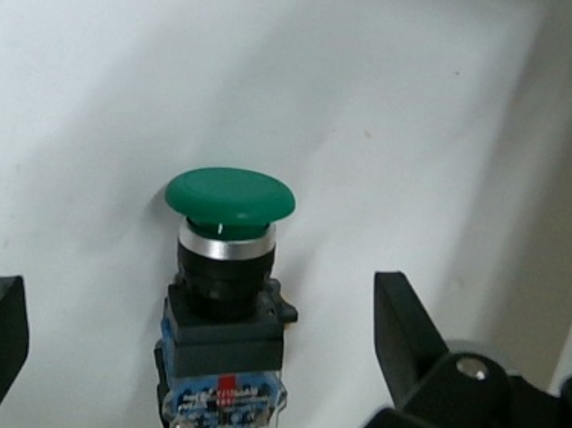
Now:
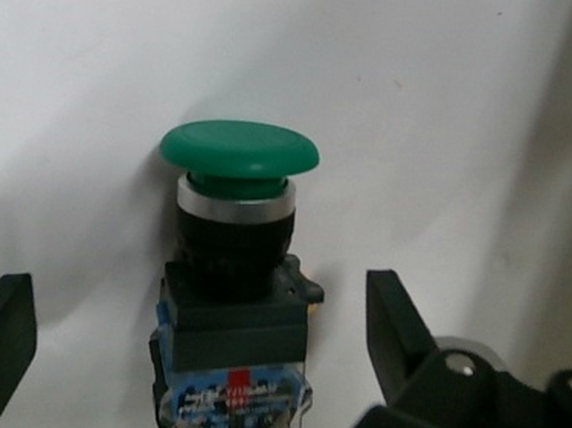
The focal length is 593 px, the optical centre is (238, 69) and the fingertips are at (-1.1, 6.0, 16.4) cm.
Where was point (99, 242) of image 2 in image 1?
[113, 268]
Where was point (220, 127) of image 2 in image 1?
[214, 176]
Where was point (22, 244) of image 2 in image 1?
[49, 269]
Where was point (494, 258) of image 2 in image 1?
[451, 281]
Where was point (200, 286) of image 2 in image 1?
[197, 308]
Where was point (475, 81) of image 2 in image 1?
[435, 130]
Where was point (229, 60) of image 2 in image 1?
[223, 116]
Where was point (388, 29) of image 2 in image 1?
[359, 88]
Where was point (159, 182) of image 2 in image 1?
[163, 218]
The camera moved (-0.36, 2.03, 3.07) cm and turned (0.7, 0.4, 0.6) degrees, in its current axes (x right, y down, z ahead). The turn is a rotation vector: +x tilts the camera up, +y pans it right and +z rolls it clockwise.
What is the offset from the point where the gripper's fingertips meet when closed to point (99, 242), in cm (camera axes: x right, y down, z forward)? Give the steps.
Same point in image 1: (113, 268)
Lens distortion: small
With the camera's turn undone = (113, 268) rotated by (-0.7, -0.4, -0.6) degrees = (110, 278)
Shift in y = 278 - 242 = 36 px
Pixels from centre = 278 - 69 = 209 px
Depth = (focal length * move down - pixels from centre * move ahead) / shift = (593 * 2.03 - 209 * 3.07) / 36 = (1203.79 - 641.63) / 36 = 562.16 / 36 = 15.6 cm
Right of the camera = (x - centre x) * depth / focal length = (99 - 238) * 15.6 / 593 = -3.7 cm
Down from the camera = (y - centre y) * depth / focal length = (242 - 69) * 15.6 / 593 = 4.6 cm
From the fingertips = (right, down, depth) - fingertips = (-3.7, 4.6, 15.6) - (-1.1, 6.0, 16.4) = (-2.6, -1.4, -0.8) cm
If I closed now, would that point be between the fingertips? maybe
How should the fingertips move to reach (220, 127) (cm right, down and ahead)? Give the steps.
Same point in image 1: (214, 176)
Lens distortion: small
With the camera's turn undone = (214, 176) rotated by (-0.7, -0.4, -0.6) degrees = (211, 184)
Shift in y = 184 - 127 = 57 px
Pixels from centre = 184 - 69 = 115 px
Depth = (focal length * move down - pixels from centre * move ahead) / shift = (593 * 2.03 - 115 * 3.07) / 57 = (1203.79 - 353.05) / 57 = 850.74 / 57 = 14.9 cm
Right of the camera = (x - centre x) * depth / focal length = (220 - 238) * 14.9 / 593 = -0.5 cm
Down from the camera = (y - centre y) * depth / focal length = (127 - 69) * 14.9 / 593 = 1.5 cm
From the fingertips = (right, down, depth) - fingertips = (-0.5, 1.5, 14.9) - (-1.1, 6.0, 16.4) = (0.6, -4.5, -1.5) cm
If I closed now, would that point be between the fingertips? no
